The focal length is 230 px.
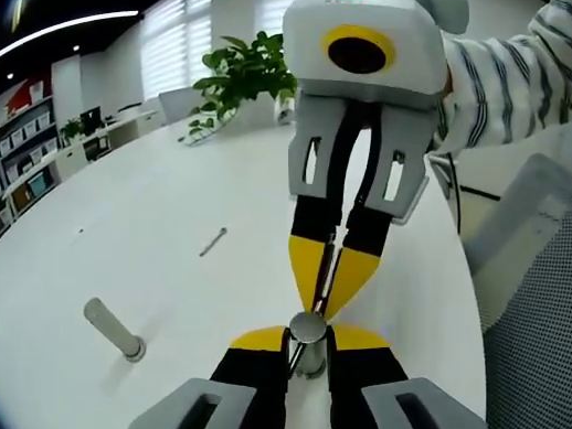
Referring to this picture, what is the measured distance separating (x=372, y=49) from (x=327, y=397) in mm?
197

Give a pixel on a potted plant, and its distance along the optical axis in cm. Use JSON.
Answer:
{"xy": [245, 71], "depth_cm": 66.1}

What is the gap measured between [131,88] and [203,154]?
14.697ft

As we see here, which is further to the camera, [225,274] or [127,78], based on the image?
[127,78]

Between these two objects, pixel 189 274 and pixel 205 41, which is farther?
pixel 205 41

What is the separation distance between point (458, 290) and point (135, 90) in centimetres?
495.5

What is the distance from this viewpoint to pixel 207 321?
0.183 m

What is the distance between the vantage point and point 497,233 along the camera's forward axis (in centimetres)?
20.0

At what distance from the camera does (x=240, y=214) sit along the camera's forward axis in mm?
323

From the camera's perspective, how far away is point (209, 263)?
0.244 m

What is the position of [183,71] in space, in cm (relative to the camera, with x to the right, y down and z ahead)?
(-151.6, -208.3, 271.0)

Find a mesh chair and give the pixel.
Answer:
(564,320)

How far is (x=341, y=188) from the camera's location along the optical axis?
0.130 meters

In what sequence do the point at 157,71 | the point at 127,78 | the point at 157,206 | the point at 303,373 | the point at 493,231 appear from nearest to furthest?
the point at 303,373 < the point at 493,231 < the point at 157,206 < the point at 157,71 < the point at 127,78

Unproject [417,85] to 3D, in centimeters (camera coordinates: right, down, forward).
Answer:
(5.5, -5.7, 7.8)

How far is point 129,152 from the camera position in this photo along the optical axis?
0.718 m

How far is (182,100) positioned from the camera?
1.175m

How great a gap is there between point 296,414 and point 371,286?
0.137m

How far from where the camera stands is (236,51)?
65.2cm
